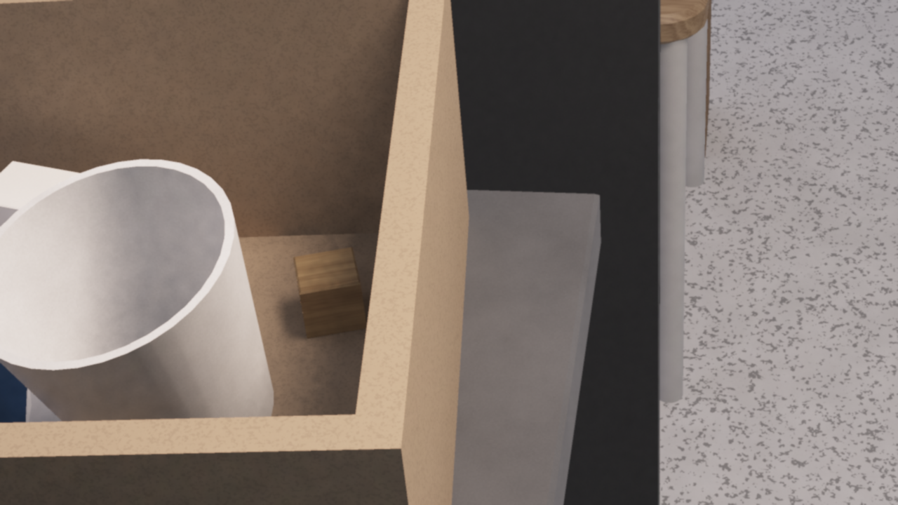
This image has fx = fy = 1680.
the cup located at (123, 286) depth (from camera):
57.4 centimeters.
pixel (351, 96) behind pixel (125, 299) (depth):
8.9 centimeters.
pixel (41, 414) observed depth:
62.5 centimeters.
